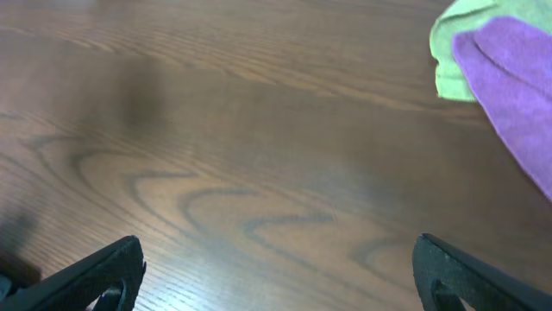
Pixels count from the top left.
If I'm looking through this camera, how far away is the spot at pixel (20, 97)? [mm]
The spot at pixel (20, 97) sits about 515 millimeters away.
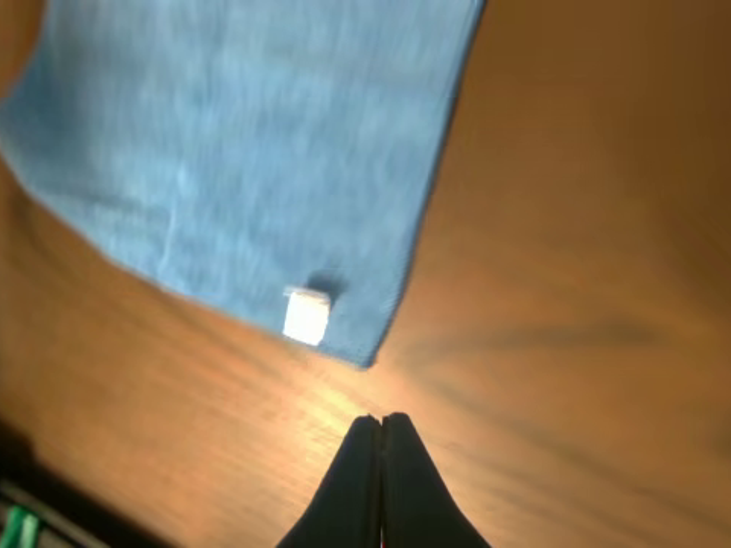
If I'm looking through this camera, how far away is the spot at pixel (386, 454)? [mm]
The spot at pixel (386, 454) sits about 76 millimeters away.
